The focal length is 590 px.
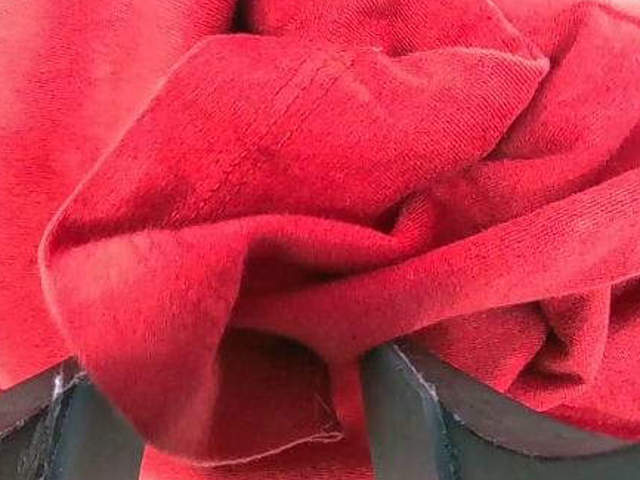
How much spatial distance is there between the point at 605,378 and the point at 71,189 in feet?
0.490

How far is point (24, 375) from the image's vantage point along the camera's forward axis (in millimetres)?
149

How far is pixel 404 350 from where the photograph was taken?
0.113m

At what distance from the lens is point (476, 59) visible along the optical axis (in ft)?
0.392

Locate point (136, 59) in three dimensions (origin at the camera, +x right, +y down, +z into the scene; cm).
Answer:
(-4.1, -4.0, 12.8)

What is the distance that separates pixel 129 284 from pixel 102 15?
2.42 inches

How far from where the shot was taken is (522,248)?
11.8 centimetres

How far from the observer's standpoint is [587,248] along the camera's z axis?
120 mm

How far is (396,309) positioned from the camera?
119 millimetres

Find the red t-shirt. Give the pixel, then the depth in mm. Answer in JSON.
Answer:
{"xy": [246, 139], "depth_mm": 112}

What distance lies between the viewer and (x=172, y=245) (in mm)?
108

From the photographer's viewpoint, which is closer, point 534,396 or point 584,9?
point 584,9

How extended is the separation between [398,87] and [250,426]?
7.6 centimetres

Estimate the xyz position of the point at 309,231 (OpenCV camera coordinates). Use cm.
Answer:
(-0.2, -0.2, 11.7)

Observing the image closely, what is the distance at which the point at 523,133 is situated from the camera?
0.428ft

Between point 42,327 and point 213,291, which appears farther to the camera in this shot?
point 42,327

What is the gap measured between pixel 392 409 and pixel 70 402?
0.056 meters
